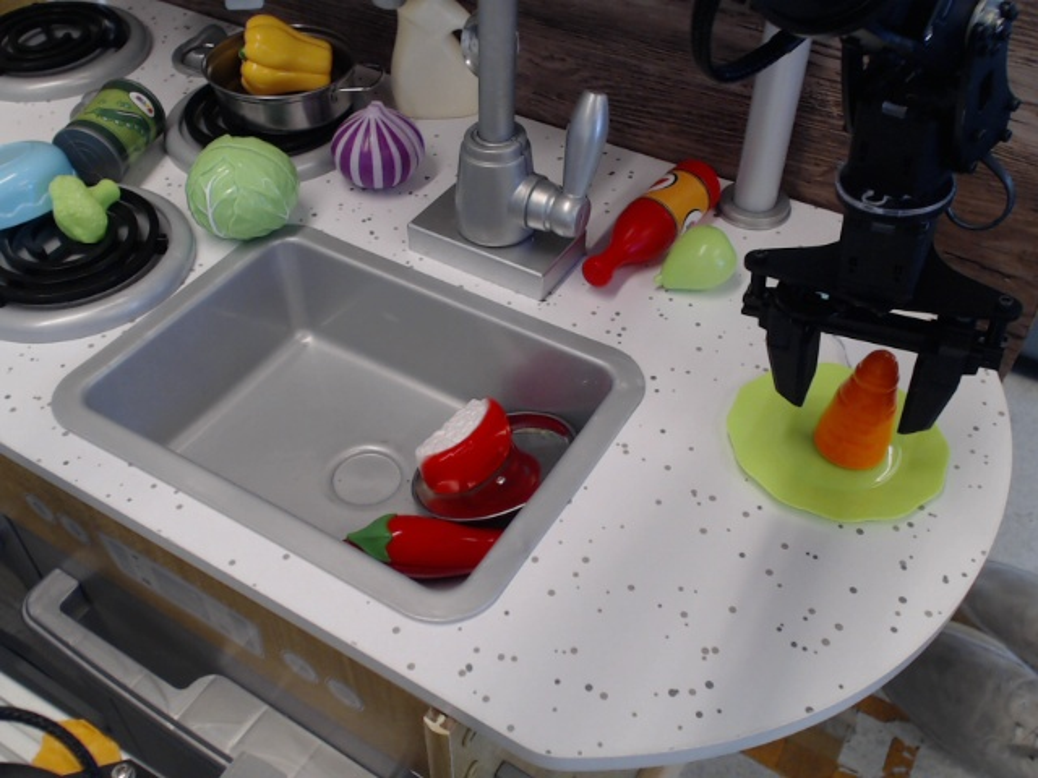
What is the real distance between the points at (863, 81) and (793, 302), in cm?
9.3
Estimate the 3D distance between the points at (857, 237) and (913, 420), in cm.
9.0
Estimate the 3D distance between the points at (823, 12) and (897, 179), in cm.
10.5
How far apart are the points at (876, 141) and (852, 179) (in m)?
0.02
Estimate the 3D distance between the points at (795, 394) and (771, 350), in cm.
2.6
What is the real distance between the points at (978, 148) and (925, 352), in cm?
8.4
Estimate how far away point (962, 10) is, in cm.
28.5
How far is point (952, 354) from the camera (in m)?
0.37
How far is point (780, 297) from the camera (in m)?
0.40
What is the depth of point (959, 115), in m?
0.31
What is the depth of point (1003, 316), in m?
0.36
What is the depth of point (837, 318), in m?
0.40
